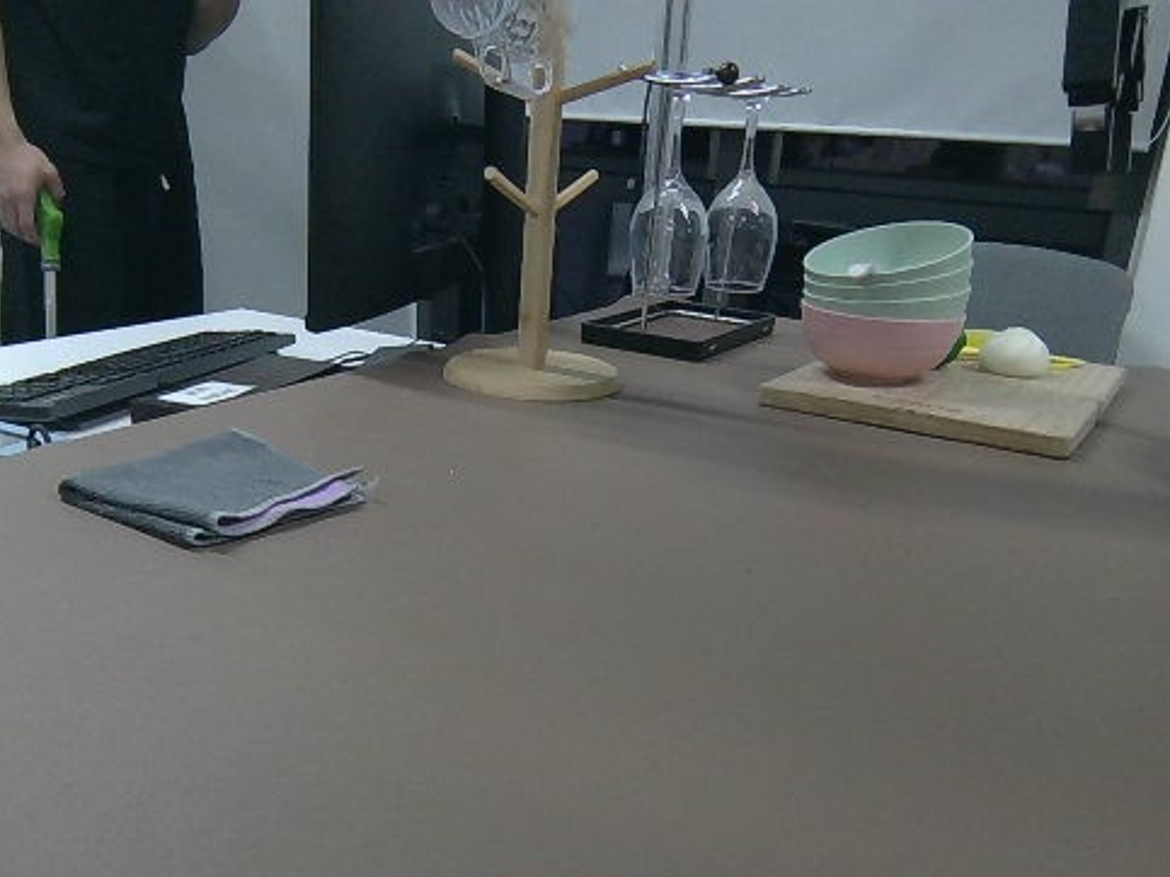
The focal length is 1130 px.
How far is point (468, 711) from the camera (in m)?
0.426
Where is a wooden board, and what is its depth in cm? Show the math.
Pixel: (960, 400)
Edges: (798, 410), (1103, 410)
Size in pixels = 1103 - 798 = 305 px
Physical size ≈ 23.8 cm
Depth = focal length · physical size / size in pixels = 1130 · 23.8 / 305 = 88.2 cm
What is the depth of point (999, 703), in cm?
45.5
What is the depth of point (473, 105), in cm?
110.9
